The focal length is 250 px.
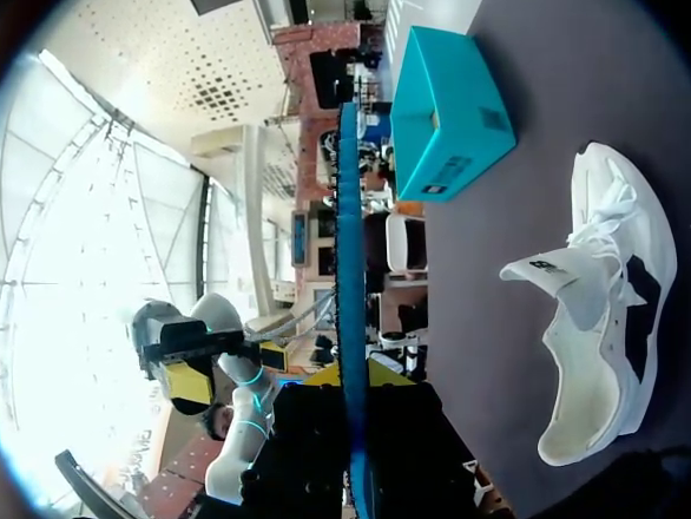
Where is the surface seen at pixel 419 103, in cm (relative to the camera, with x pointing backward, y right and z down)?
(-59.7, 20.7, -45.8)

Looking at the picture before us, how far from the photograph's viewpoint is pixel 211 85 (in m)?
5.316

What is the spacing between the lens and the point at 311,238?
724.2 cm

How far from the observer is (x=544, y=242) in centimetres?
26.7

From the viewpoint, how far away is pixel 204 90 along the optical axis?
539.6cm

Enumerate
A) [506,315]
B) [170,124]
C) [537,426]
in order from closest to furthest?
1. [537,426]
2. [506,315]
3. [170,124]

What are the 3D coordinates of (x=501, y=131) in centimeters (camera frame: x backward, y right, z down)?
(-29.6, 24.2, -20.6)

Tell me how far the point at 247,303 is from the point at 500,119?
8533mm

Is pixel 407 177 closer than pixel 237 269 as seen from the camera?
Yes

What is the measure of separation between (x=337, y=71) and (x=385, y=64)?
4.929 feet

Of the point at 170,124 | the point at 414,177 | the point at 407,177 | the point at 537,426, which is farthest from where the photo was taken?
the point at 170,124

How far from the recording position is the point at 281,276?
8.040 meters

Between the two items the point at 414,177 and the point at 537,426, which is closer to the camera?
the point at 537,426

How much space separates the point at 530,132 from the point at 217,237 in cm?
867.4

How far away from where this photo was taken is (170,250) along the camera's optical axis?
637.3 centimetres

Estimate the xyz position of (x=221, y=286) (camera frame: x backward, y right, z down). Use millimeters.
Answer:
(-7759, -4288, 875)

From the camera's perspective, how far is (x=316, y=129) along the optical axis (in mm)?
6289

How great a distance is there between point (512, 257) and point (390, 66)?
553.5 cm

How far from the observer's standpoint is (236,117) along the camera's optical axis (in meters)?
6.151

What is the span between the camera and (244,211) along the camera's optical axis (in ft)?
23.104

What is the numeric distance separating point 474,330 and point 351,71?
6932 millimetres

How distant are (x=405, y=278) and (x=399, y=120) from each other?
1.918m
